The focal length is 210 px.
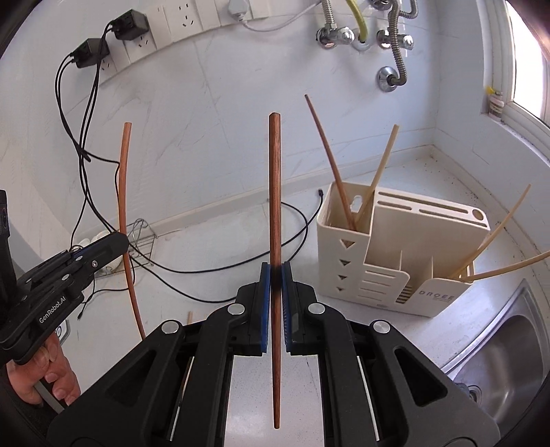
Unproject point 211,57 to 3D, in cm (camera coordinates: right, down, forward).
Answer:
(-10.9, -27.9, 27.9)

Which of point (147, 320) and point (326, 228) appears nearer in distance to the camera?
point (326, 228)

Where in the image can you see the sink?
(508, 347)

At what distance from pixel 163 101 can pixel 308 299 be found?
0.401 m

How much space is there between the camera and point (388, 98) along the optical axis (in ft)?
1.279

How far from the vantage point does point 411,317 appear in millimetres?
251

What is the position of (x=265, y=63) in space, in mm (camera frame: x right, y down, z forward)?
(-14, -277, 308)

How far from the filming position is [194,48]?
259 millimetres

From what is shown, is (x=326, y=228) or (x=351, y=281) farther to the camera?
(x=351, y=281)

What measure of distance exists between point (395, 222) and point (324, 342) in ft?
0.639

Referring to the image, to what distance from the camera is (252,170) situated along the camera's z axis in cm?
46.1

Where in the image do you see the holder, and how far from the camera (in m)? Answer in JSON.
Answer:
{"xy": [395, 261], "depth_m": 0.244}

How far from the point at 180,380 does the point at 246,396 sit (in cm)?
26.3

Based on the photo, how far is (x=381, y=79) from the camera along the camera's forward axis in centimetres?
34.9

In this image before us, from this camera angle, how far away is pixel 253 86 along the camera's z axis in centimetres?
33.6

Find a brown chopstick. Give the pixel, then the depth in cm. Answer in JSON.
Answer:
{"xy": [275, 213], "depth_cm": 13.4}

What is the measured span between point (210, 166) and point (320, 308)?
411 mm

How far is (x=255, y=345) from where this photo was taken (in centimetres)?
6.5

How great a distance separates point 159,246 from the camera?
0.481 metres

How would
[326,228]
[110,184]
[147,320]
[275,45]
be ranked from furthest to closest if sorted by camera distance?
[110,184], [147,320], [275,45], [326,228]
